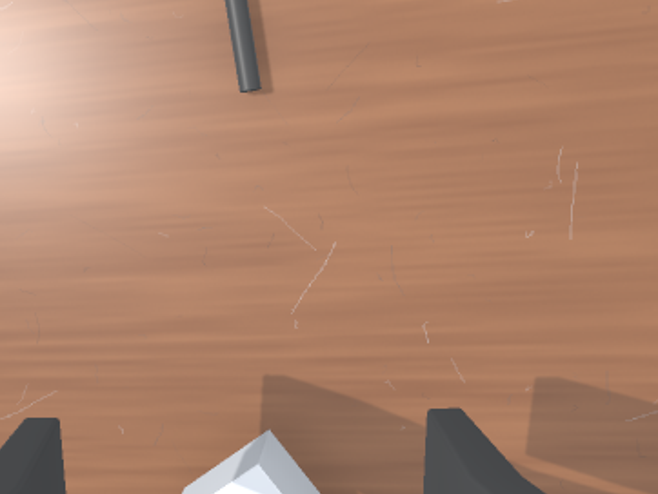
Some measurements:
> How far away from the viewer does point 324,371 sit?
about 6.1 inches
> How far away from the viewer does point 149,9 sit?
about 5.6 inches
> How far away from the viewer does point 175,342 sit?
about 6.1 inches
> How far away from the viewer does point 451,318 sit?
about 5.9 inches
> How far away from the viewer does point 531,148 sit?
about 5.7 inches
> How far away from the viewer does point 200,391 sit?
about 6.2 inches
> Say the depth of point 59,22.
about 5.7 inches
